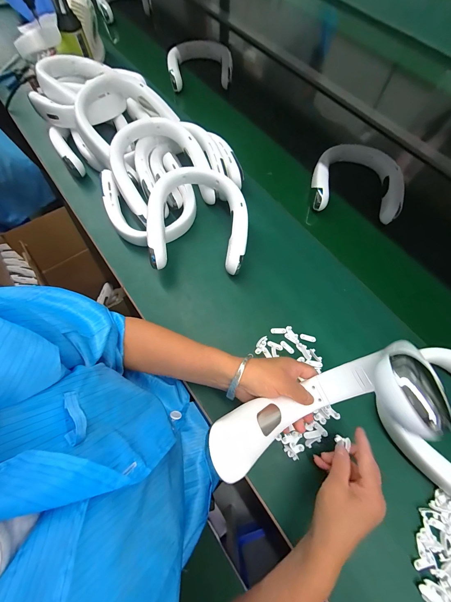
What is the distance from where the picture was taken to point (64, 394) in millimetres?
213

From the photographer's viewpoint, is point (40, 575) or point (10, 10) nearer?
point (40, 575)

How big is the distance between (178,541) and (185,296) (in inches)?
13.58

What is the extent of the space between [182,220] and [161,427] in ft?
1.235

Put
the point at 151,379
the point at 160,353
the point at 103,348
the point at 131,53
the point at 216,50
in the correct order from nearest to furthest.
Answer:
the point at 103,348
the point at 160,353
the point at 151,379
the point at 216,50
the point at 131,53

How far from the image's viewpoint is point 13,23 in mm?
804

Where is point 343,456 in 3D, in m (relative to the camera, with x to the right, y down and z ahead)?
(0.161, 0.211, 0.338)

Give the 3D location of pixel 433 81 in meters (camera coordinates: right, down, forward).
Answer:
(0.959, -1.011, 1.140)

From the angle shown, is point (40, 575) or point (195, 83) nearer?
point (40, 575)

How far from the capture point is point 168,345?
35.7 centimetres

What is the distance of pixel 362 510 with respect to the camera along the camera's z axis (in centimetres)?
28.7

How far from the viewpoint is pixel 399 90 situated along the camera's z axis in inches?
51.32

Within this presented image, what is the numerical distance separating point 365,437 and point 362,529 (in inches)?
3.86

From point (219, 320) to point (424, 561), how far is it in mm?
442

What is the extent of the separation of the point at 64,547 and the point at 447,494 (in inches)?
19.18

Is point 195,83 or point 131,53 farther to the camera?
point 131,53

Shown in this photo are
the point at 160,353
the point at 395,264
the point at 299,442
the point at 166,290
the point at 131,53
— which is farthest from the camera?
the point at 131,53

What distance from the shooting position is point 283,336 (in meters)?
0.453

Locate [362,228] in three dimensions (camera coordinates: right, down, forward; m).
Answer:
(0.315, -0.167, 0.570)

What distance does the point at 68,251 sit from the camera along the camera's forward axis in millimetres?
926

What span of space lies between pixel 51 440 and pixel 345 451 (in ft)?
1.149

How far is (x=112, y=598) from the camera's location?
0.181 metres

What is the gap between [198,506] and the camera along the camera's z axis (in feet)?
1.269
